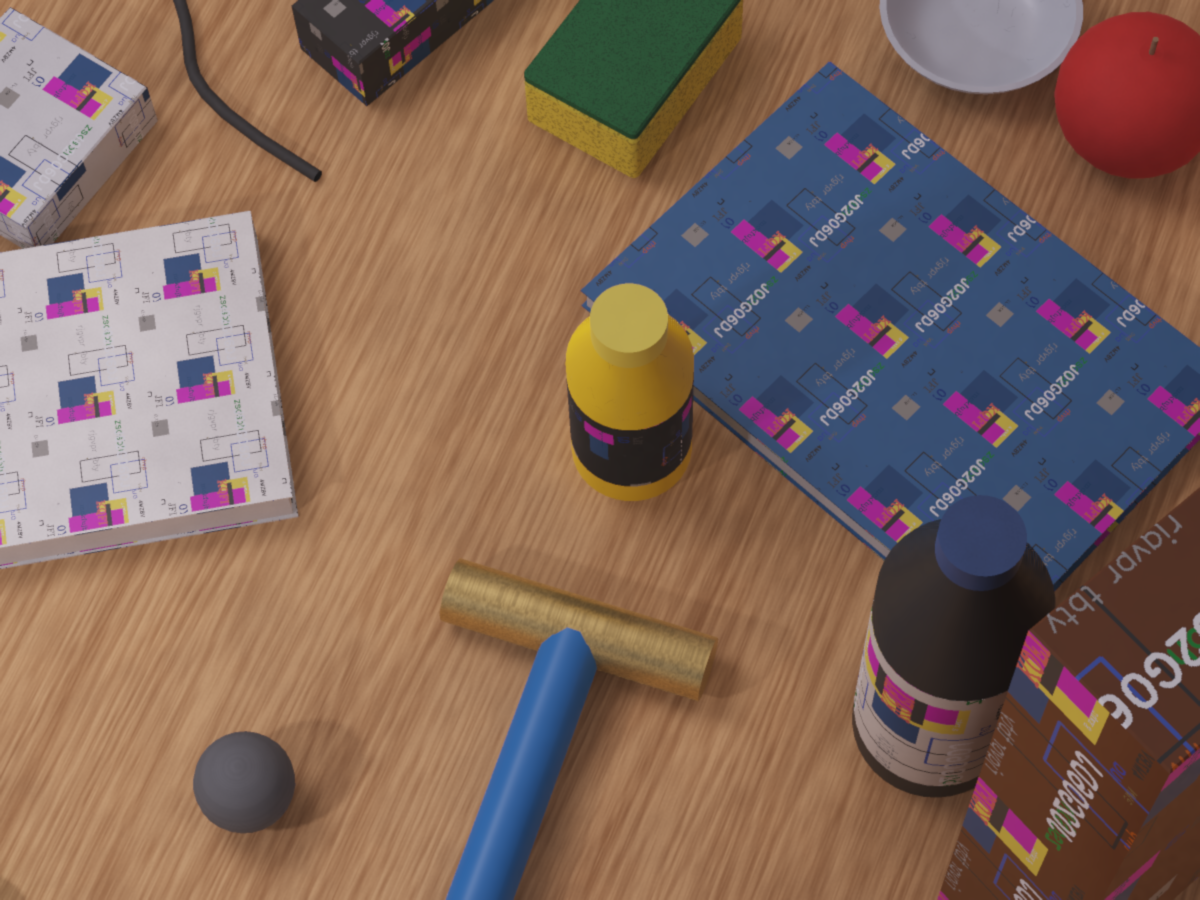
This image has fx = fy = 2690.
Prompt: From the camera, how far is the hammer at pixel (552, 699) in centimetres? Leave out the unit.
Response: 106.3

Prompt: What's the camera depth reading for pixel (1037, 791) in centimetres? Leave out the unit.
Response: 85.8

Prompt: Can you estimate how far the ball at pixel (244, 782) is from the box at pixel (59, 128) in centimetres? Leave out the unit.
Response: 31.8

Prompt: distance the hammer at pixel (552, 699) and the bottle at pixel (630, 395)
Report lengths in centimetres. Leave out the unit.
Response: 12.5

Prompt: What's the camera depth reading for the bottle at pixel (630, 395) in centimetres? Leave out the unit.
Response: 104.8

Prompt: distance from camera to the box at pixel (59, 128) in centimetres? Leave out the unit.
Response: 117.6

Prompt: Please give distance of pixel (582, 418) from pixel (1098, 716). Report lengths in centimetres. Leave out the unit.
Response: 34.8

